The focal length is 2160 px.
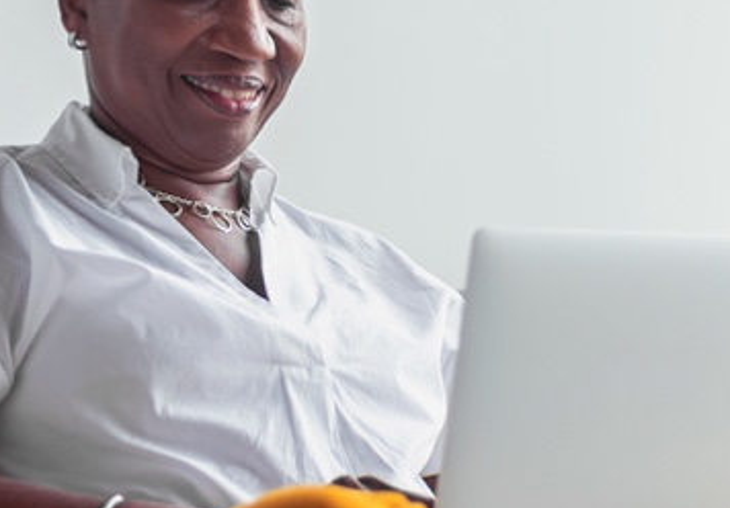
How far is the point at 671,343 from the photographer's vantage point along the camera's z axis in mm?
1492

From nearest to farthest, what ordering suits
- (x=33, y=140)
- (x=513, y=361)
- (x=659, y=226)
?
(x=513, y=361) < (x=33, y=140) < (x=659, y=226)

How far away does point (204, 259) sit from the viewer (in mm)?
1929

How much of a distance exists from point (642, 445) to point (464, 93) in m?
1.24

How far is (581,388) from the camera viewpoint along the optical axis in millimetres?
1460

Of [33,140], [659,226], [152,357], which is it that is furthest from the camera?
[659,226]

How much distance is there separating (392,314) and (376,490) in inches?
23.7

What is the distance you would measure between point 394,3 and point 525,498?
1262 millimetres

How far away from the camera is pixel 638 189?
9.40 ft

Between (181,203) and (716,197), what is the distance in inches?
45.0

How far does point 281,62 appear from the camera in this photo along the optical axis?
6.85 feet

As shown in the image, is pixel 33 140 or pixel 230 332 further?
pixel 33 140

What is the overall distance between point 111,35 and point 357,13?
626 millimetres

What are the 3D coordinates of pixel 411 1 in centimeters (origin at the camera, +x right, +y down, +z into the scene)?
(6, -31, 265)

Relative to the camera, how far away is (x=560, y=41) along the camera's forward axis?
9.18ft

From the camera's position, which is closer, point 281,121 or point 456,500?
point 456,500

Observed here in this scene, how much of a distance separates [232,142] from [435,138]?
0.66m

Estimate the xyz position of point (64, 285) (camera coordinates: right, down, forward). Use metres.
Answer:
(-0.25, 0.03, 1.80)

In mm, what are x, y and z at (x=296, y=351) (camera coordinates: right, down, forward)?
(-60, 85, 1884)

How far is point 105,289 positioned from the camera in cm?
182

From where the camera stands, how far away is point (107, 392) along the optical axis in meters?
1.79

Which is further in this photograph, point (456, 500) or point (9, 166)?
point (9, 166)

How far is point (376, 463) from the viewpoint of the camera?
1.91 meters
